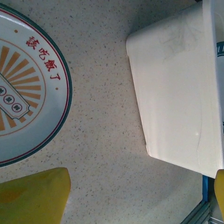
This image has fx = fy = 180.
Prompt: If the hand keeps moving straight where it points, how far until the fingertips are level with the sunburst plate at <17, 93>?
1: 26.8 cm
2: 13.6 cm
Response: 2

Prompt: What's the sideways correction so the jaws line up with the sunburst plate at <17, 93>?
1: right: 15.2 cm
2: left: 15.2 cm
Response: 2

